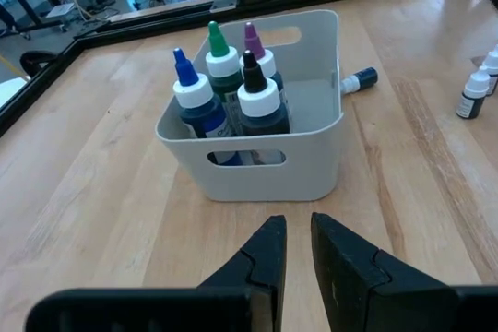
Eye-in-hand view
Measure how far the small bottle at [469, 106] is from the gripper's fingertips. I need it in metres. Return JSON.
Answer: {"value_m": 0.247}
